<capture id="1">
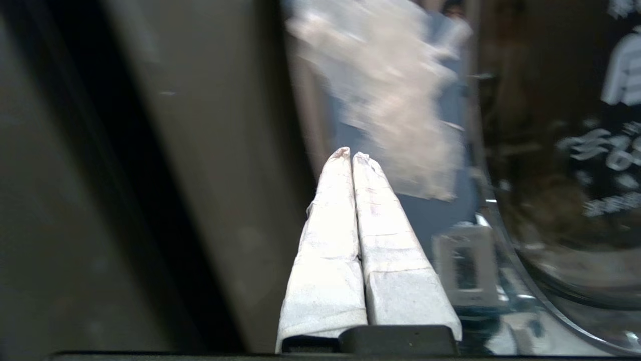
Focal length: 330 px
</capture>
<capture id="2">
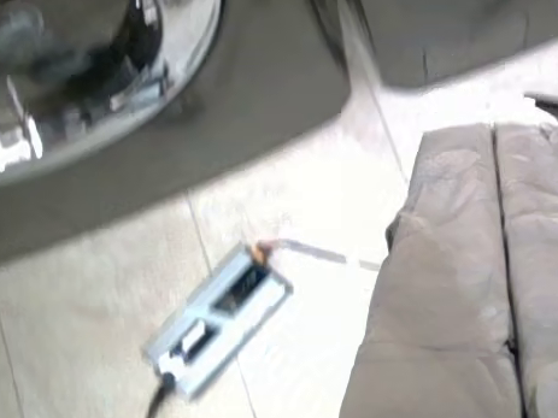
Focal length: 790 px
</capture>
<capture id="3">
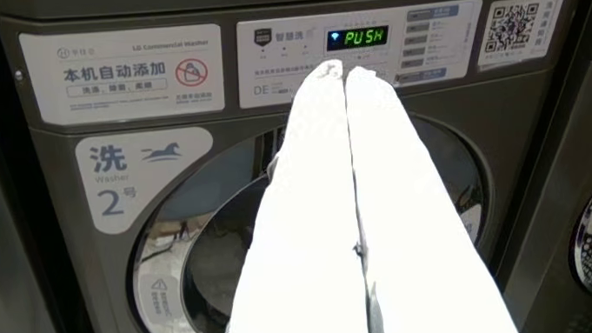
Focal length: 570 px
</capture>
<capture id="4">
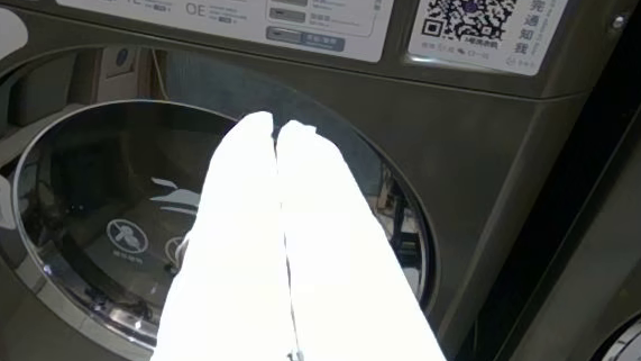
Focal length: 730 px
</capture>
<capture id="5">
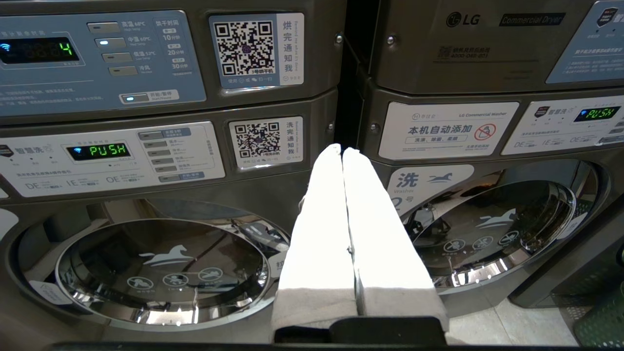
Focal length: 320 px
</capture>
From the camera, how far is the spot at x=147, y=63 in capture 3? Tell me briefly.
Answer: 566 mm, roughly.
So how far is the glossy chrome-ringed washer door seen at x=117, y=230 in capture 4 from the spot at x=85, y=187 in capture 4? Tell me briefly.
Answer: Just about 69 mm.
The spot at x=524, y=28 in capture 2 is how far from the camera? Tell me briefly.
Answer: Estimated at 1102 mm.
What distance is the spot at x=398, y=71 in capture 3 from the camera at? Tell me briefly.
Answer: 655 mm or so.
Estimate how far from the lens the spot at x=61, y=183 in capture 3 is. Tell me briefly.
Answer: Roughly 651 mm from the viewpoint.
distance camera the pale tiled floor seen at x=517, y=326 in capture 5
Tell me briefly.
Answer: About 1175 mm.
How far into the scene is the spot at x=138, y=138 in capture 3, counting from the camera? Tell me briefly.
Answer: Maybe 622 mm.
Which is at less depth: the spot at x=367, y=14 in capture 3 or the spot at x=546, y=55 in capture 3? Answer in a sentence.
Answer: The spot at x=367, y=14 in capture 3 is nearer the lens.
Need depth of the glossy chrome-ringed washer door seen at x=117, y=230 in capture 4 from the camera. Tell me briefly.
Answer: Somewhere near 841 mm.
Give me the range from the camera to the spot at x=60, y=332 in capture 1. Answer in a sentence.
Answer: It's roughly 192 mm from the lens.
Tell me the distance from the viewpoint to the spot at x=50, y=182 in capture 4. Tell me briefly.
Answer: Close to 805 mm.
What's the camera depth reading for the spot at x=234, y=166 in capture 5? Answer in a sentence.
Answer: I'd say 480 mm.
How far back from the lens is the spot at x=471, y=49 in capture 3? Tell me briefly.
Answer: Maybe 670 mm.
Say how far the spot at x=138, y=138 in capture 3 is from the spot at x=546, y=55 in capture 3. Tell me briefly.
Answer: Estimated: 516 mm.
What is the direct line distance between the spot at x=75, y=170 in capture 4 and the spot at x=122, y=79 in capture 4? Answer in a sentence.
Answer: It comes to 171 mm.
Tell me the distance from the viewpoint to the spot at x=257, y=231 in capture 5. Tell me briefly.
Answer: Approximately 618 mm.
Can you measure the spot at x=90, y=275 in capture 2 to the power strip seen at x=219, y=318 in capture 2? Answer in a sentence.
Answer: That's roughly 234 mm.
